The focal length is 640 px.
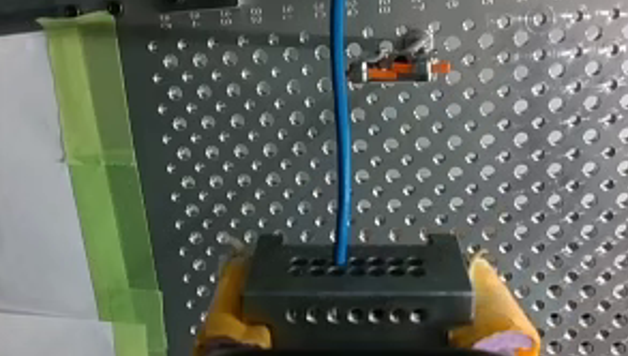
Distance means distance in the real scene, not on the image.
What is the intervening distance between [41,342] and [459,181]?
1.118ft

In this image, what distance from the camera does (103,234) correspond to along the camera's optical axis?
18.40 inches

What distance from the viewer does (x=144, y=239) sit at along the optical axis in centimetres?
46.1

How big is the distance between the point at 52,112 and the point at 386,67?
11.46 inches

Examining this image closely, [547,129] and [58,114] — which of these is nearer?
[547,129]

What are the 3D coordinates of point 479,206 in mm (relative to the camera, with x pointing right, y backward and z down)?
(105, -407, 18)

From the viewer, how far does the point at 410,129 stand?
40.7 cm

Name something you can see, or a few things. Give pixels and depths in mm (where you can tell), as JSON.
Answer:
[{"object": "orange-marked clip", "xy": [401, 71], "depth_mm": 241}, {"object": "blue cable", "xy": [344, 134]}, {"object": "grey connector block", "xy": [356, 273]}]

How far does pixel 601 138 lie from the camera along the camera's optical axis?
15.02 inches

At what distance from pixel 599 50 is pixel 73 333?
1.362 ft

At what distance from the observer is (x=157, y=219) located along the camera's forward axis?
0.455m

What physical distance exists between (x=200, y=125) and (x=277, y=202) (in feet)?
0.236

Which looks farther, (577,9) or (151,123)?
(151,123)

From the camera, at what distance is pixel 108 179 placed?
1.494 feet

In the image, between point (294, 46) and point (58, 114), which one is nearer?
point (294, 46)

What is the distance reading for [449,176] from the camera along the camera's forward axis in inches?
16.01

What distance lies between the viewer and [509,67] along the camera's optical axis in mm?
382

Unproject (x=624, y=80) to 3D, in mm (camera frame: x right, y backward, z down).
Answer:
(181, -371, -57)
